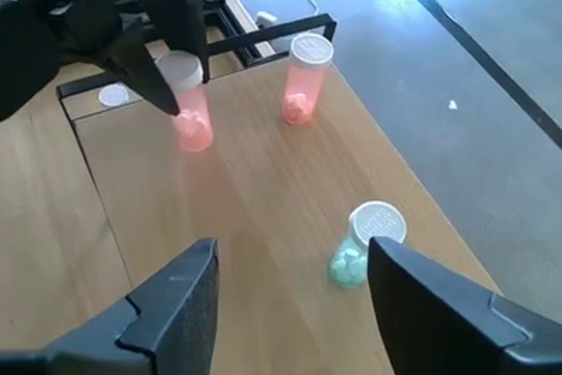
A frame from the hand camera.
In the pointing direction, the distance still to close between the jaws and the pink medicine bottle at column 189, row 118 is 0.183m.
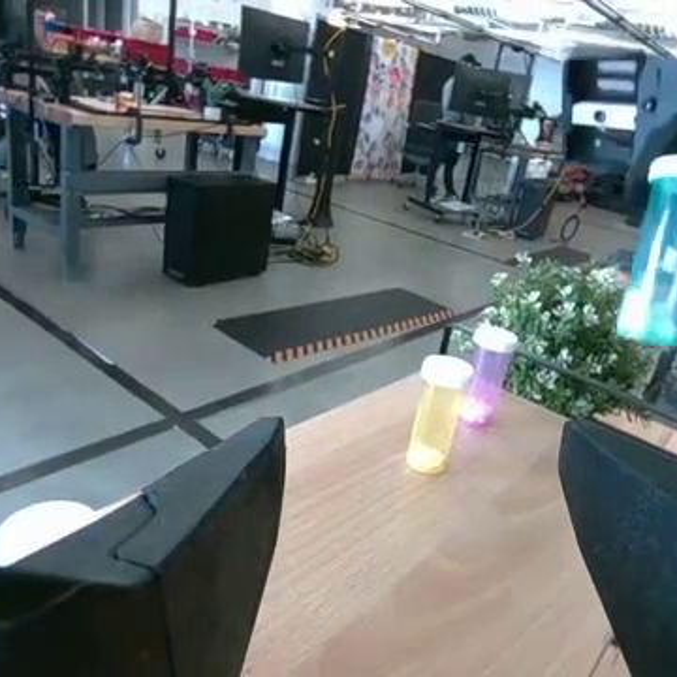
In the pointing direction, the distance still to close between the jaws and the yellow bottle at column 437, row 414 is 0.196m.
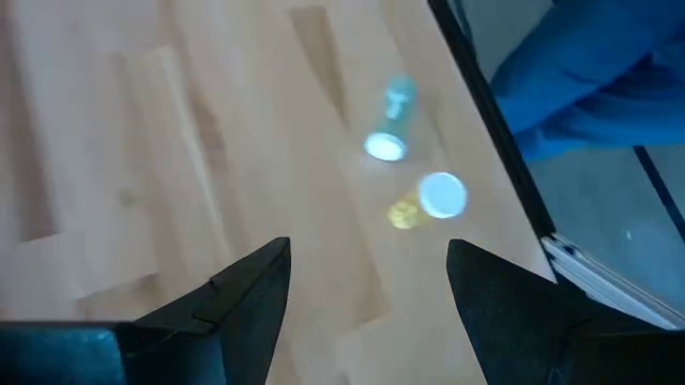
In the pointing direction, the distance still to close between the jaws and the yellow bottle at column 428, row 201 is 0.127m.
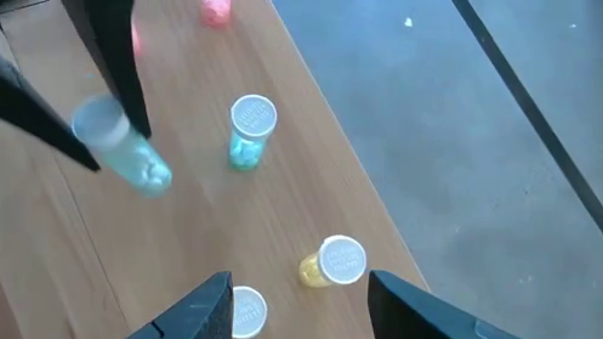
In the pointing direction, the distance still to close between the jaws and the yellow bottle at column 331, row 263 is 0.095m.
